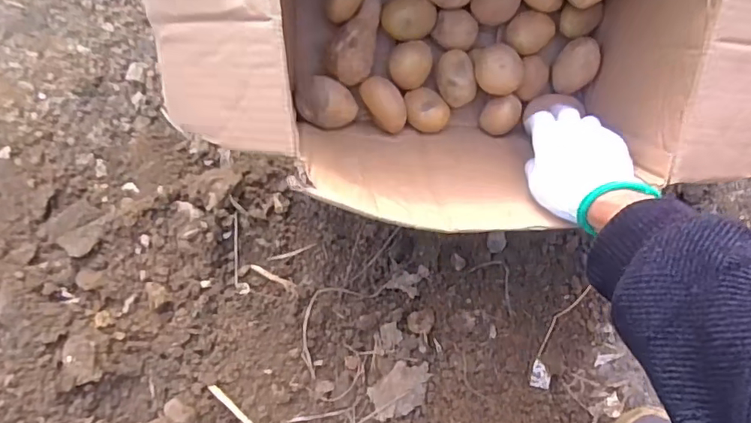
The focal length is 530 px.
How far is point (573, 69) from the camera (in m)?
0.593
